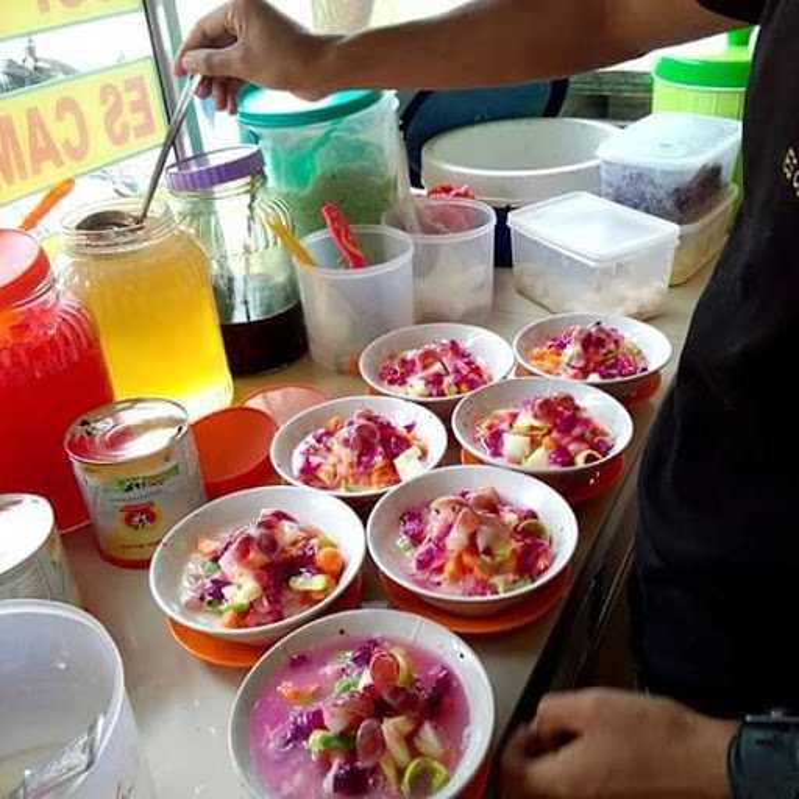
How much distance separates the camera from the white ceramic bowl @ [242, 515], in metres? 1.101
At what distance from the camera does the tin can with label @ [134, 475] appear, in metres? 1.058
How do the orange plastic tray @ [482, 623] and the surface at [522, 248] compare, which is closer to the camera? orange plastic tray @ [482, 623]
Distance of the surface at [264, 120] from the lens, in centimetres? 136.6
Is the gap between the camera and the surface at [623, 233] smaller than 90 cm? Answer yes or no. No
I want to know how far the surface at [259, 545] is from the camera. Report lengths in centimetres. 103.3
